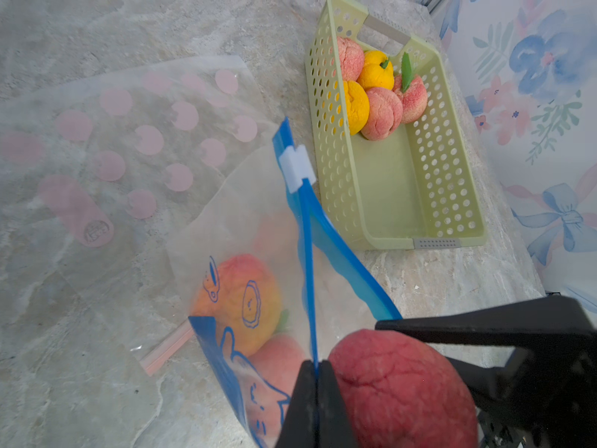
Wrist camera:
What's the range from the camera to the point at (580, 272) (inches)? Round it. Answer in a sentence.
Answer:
The point at (580, 272) is at a depth of 19in.
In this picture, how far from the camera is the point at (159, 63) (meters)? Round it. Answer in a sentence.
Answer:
The point at (159, 63) sits 0.27m from the camera.
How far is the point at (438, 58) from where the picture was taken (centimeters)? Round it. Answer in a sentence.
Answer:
The z-distance from the camera to the point at (438, 58) is 38cm.
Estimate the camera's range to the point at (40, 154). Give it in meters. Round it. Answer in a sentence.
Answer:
The depth of the point at (40, 154) is 0.21m.
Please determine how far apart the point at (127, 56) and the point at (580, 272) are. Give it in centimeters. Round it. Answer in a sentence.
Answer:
The actual distance between the point at (127, 56) and the point at (580, 272) is close to 83cm.
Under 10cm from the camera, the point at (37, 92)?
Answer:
No
